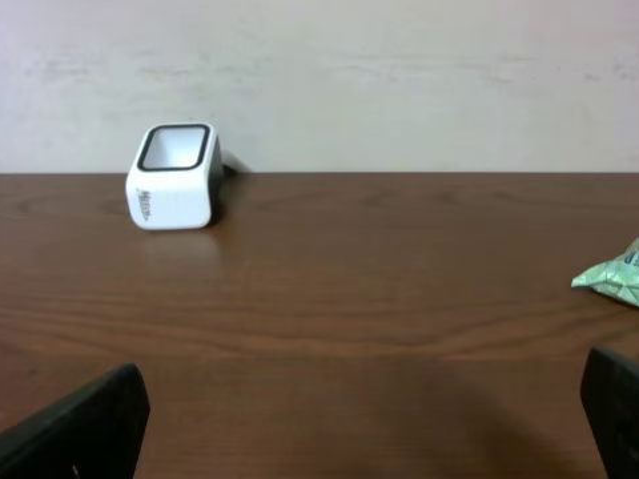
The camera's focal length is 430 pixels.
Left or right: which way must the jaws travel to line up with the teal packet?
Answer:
right
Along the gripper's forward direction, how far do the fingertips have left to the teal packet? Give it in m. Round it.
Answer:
0.23
